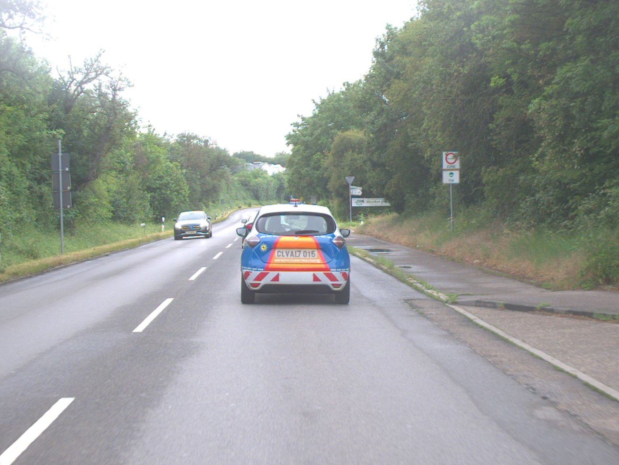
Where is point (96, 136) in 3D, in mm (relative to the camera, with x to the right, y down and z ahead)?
(-10185, -4564, 66097)

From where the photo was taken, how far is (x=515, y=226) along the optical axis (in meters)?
37.6

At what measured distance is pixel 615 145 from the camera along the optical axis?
2732cm

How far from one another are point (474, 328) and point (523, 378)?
17.2ft

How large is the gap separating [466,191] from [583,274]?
25979mm

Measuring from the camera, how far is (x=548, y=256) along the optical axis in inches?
1120

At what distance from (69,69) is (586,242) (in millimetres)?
47053

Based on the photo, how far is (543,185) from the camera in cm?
3454

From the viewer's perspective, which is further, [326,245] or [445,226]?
[445,226]

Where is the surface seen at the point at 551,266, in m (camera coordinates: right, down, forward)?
(4.64, 0.64, 26.76)

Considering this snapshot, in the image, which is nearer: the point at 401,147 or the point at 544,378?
the point at 544,378

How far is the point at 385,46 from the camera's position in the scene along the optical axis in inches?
2441

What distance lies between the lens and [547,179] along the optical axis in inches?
1217

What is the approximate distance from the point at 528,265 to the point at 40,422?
20.3 metres

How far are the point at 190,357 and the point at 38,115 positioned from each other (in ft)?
147

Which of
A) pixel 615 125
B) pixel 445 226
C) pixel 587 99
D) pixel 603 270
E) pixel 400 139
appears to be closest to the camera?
pixel 603 270

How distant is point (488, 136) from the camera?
39920 millimetres

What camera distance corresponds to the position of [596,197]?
29.0 meters

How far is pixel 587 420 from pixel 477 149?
30380 mm

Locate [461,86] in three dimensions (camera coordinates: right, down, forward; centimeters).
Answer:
(416, -396, 3806)

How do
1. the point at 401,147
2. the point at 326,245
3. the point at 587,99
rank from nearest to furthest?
the point at 326,245 → the point at 587,99 → the point at 401,147

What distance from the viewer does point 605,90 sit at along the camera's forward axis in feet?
92.6

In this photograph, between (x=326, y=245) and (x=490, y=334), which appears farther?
(x=326, y=245)
